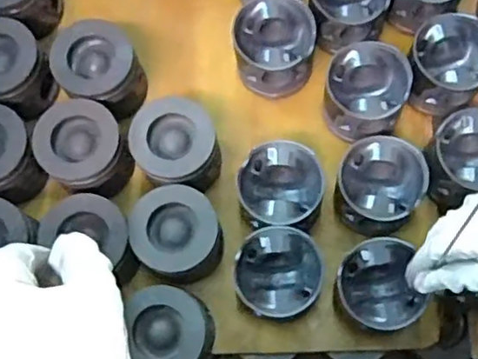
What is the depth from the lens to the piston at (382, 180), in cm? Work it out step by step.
Edge pixels: (381, 136), (381, 234)
Physical size across the line of sight ~ 10.6 cm
Size in pixels = 234 - 136 = 98 px
Focal length ~ 620 px
Distance = focal length * physical size / size in pixels = 620 * 10.6 / 98 = 67.1 cm
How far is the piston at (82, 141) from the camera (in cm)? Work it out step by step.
Edge pixels: (31, 147), (126, 147)
Physical size across the line of sight ~ 10.4 cm
Size in pixels = 126 - 31 = 95 px
Distance = focal length * physical size / size in pixels = 620 * 10.4 / 95 = 67.9 cm
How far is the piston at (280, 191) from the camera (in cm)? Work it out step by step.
Edge pixels: (280, 140), (280, 226)
Physical size across the line of sight ~ 9.3 cm
Size in pixels = 226 - 140 = 86 px
Distance = focal length * physical size / size in pixels = 620 * 9.3 / 86 = 67.0 cm
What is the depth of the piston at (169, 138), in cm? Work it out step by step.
Edge pixels: (174, 96), (174, 184)
Physical size across the line of sight ~ 9.5 cm
Size in pixels = 184 - 96 = 88 px
Distance = focal length * physical size / size in pixels = 620 * 9.5 / 88 = 66.9 cm
